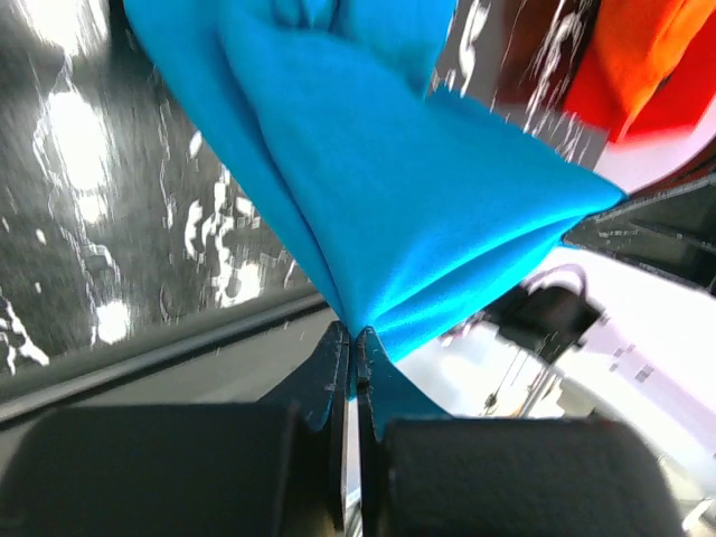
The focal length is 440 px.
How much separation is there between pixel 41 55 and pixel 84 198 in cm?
6.6

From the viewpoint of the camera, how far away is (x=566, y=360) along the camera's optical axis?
1.524ft

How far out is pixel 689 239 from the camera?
240 millimetres

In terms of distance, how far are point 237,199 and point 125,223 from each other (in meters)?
0.067

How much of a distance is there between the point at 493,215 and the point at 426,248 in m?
0.032

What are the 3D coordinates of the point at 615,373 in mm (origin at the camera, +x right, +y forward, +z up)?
(261, 440, -102)

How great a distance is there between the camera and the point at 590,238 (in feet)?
0.853

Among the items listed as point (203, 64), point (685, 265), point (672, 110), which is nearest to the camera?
point (203, 64)

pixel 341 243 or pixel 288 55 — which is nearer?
pixel 341 243

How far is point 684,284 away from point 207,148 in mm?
279

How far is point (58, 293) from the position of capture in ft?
0.765

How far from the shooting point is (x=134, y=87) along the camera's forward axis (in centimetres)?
20.4

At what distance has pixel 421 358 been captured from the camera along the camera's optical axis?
61.3 centimetres

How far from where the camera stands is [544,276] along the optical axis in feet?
1.740

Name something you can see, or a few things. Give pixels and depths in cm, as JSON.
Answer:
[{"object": "cloth", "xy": [403, 190], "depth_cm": 15.4}]

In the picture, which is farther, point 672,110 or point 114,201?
point 672,110

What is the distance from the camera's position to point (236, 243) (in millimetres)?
295

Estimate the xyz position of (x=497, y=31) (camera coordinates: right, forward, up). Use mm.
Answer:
(111, 349, 195)
